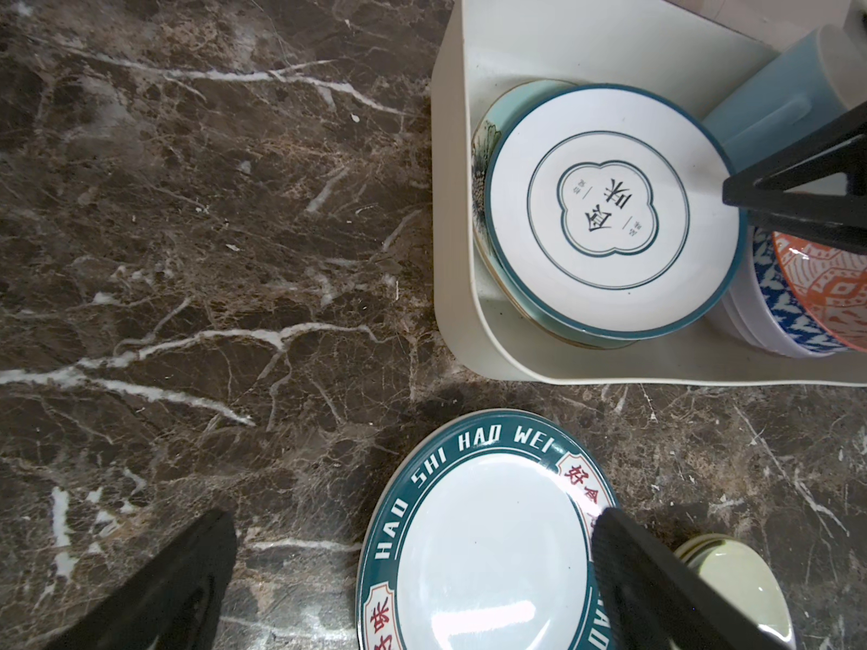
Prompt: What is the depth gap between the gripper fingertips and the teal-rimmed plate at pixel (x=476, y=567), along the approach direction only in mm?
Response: 79

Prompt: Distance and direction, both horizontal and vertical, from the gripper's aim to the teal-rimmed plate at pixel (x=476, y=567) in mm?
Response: 41 to the right / 142 down

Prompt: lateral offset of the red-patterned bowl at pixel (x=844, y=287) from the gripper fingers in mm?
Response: 343 to the right

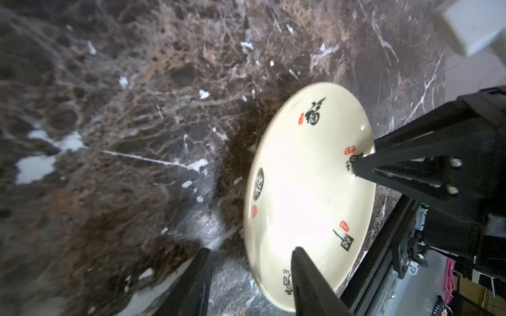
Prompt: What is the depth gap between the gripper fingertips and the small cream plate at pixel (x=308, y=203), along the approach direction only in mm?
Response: 49

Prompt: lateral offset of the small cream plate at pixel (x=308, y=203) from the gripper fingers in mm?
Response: 47 to the right

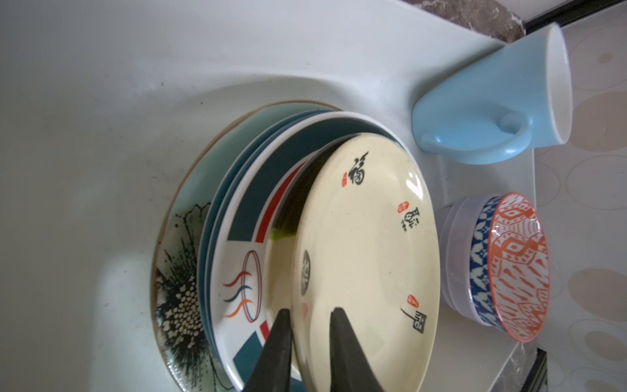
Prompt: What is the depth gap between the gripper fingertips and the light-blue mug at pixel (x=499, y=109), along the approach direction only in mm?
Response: 113

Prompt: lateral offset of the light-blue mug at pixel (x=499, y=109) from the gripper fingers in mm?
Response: 145 to the right

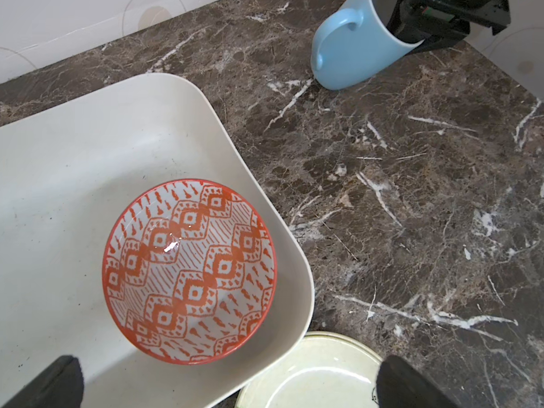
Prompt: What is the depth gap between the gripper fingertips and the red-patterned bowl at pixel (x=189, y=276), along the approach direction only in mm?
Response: 136

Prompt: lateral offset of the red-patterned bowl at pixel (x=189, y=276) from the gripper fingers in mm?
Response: 31 to the left

